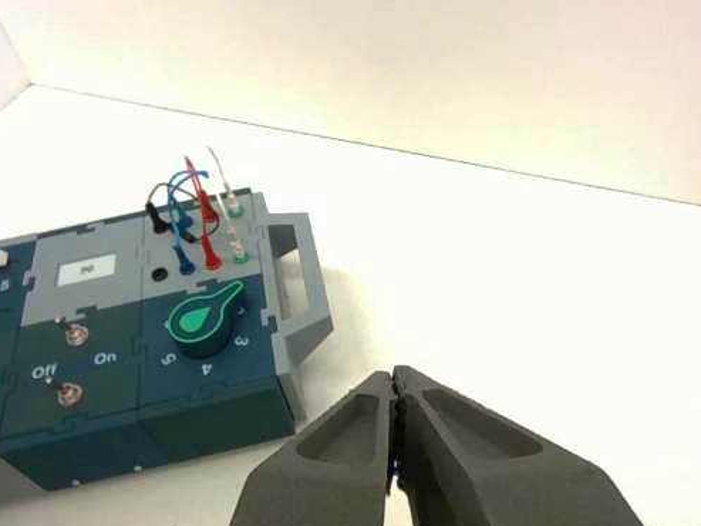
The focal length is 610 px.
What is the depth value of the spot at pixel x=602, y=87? Approximately 541 mm.
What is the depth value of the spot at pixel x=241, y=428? Approximately 458 mm.
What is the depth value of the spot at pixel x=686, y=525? Approximately 409 mm.
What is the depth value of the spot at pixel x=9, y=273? Approximately 526 mm.
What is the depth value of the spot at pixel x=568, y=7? Approximately 505 mm.
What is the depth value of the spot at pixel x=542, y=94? Approximately 570 mm.
